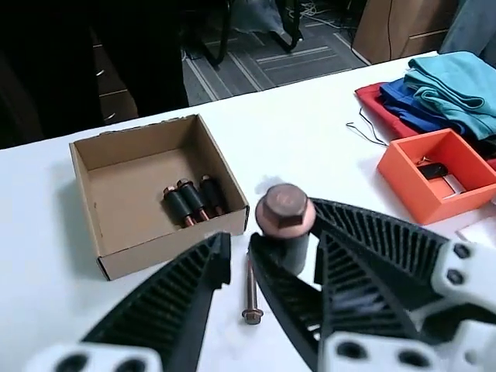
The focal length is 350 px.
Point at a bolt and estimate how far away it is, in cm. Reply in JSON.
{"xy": [284, 201], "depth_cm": 12.5}
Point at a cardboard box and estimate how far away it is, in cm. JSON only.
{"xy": [125, 168], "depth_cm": 43.7}
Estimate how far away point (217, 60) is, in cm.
165.2
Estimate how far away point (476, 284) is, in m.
0.109
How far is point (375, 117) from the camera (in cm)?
53.9
